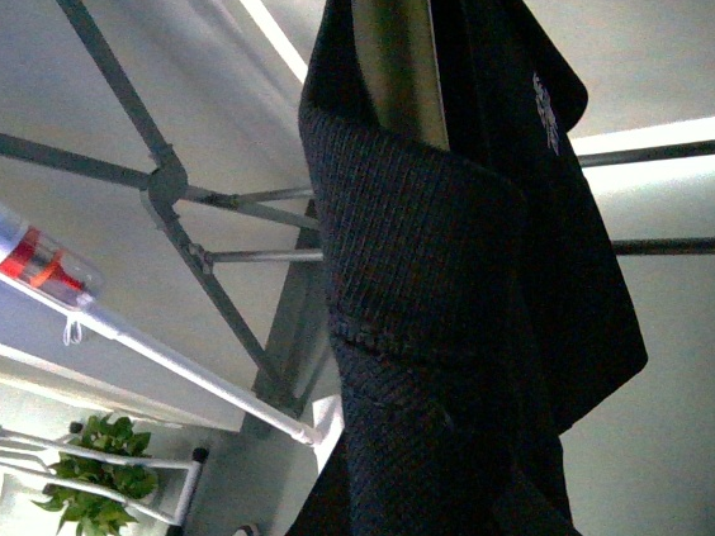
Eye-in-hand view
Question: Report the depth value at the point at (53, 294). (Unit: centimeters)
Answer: 89.0cm

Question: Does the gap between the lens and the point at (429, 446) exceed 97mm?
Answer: no

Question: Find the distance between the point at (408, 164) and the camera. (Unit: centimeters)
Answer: 6.3cm

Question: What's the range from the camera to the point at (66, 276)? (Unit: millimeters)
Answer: 891mm

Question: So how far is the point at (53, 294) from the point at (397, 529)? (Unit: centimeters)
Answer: 99.4cm

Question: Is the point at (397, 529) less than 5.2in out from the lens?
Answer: yes

